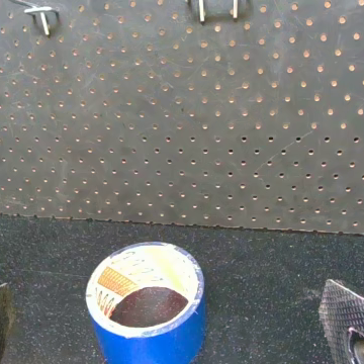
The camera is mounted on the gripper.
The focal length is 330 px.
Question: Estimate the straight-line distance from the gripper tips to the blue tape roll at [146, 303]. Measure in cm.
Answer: 21.1

